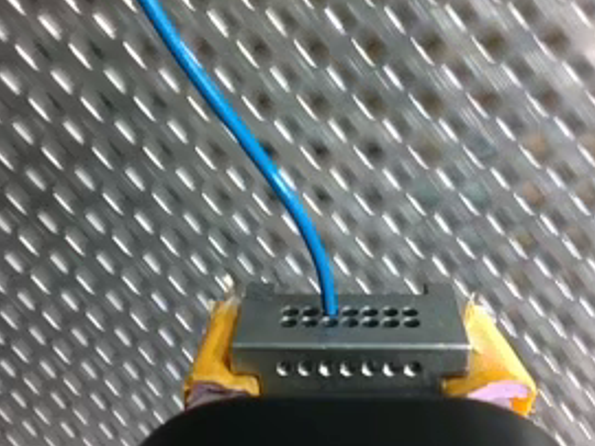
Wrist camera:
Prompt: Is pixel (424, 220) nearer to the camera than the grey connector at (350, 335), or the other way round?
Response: The grey connector at (350, 335).

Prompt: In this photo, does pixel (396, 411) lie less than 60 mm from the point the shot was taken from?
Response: No.

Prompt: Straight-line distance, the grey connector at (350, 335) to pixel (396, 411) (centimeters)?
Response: 3.5 cm.

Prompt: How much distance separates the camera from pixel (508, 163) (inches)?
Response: 9.4 in.

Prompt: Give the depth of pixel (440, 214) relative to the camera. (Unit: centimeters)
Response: 25.4 cm.

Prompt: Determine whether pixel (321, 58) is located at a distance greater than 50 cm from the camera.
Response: No.

